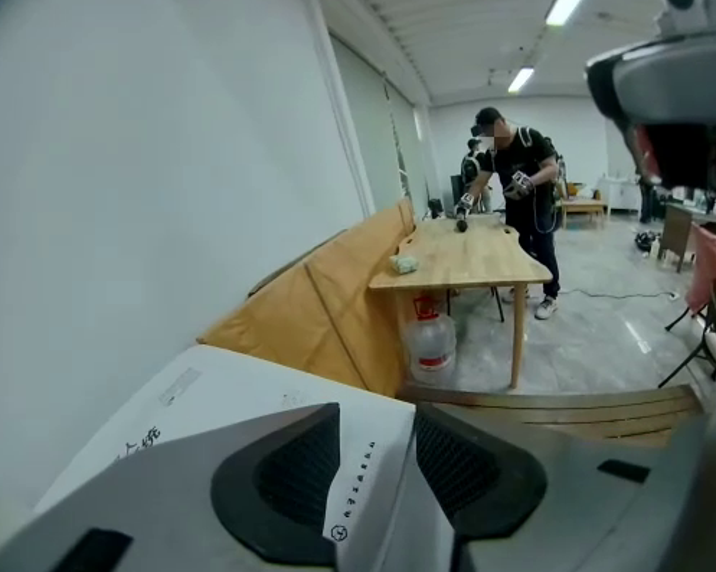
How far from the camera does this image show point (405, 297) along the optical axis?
3.844ft

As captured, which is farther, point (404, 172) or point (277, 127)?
point (404, 172)

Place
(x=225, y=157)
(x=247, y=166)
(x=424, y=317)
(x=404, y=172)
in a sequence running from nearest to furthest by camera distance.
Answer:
(x=225, y=157) < (x=247, y=166) < (x=424, y=317) < (x=404, y=172)

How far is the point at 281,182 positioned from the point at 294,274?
33.0 centimetres

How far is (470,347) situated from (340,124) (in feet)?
5.51

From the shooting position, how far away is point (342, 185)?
1.02m

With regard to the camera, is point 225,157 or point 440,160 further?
point 440,160

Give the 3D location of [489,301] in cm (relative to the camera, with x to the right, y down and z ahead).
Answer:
(127.3, 14.2, 189.1)

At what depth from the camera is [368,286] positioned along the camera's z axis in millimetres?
1020

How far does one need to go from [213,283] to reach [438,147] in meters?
4.84

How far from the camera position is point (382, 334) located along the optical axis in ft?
3.60

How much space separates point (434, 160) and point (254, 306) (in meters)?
4.43

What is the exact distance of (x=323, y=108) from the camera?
0.88m

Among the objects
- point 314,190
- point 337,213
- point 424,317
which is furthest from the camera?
point 424,317

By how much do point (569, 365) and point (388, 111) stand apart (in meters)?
3.00

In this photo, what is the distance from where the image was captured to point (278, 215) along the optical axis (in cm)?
67.9

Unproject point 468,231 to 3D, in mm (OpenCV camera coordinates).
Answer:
(781, -401, 1414)

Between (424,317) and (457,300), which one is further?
(457,300)

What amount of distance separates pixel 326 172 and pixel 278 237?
42.7cm

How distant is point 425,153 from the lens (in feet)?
12.18

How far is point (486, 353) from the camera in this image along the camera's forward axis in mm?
1377

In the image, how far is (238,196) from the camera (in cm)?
54.9

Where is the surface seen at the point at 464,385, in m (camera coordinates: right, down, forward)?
(0.682, 0.638, 1.212)
